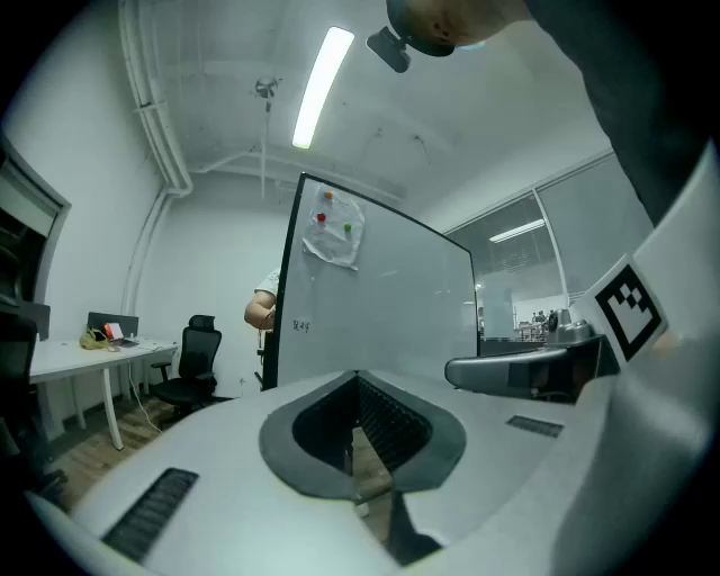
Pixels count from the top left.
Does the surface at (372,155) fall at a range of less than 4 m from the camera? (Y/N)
Y
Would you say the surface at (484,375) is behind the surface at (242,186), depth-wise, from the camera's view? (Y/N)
N
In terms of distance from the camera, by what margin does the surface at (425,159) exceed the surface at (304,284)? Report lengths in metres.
1.73 m
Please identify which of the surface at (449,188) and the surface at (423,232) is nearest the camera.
the surface at (423,232)
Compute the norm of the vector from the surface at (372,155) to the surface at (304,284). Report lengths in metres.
2.76 m
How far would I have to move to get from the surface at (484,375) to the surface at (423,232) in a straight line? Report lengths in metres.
0.86 m
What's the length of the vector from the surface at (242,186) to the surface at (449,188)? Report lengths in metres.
3.17 m
